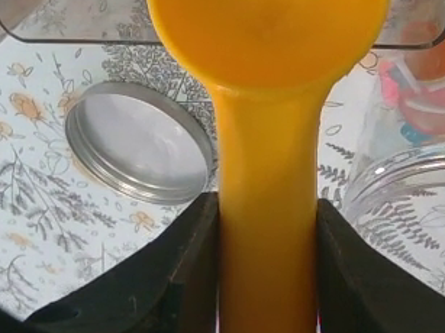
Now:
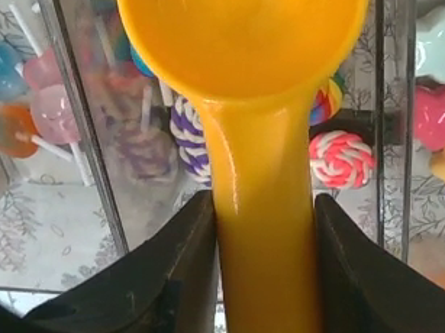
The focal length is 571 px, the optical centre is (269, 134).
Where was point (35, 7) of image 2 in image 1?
out of view
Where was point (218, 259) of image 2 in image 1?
on the gripper
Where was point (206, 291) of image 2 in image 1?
on the gripper
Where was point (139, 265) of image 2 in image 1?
on the gripper
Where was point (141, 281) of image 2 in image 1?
on the gripper
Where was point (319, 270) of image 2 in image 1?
on the gripper
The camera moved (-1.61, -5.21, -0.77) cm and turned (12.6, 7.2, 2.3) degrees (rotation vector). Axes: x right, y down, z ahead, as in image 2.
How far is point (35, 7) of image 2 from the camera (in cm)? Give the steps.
Same point in image 1: out of view, so can't triangulate
Depth ~ 20.4 cm
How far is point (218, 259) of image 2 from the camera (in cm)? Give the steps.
Same point in image 1: it moves with the camera, so can't triangulate
Depth ~ 13.1 cm
